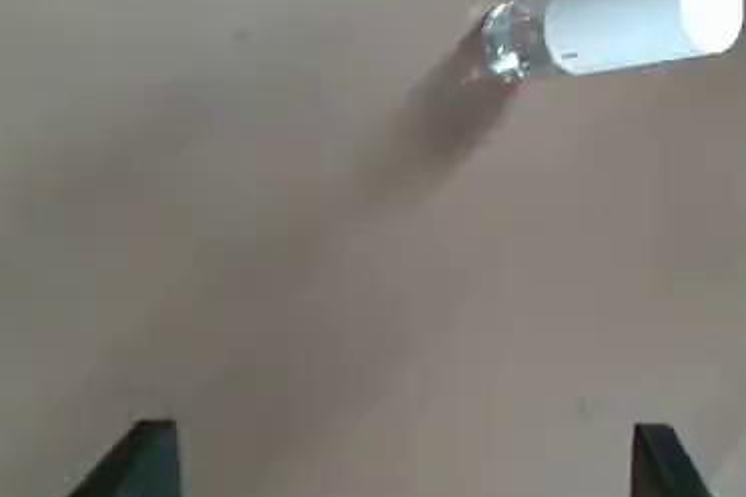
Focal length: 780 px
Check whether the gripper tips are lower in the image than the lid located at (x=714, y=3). Yes.
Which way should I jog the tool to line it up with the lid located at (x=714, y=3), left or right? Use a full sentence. With respect to the fingers, the lid located at (x=714, y=3) is located on the right.
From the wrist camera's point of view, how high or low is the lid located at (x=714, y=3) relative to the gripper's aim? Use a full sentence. For the arm to point straight at the lid located at (x=714, y=3), its up/down shift in the gripper's own frame is 0.116 meters up.
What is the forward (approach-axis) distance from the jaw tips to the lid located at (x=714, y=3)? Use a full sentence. Along the gripper's pointing direction, the lid located at (x=714, y=3) lies ahead of the fingertips by 0.306 meters.
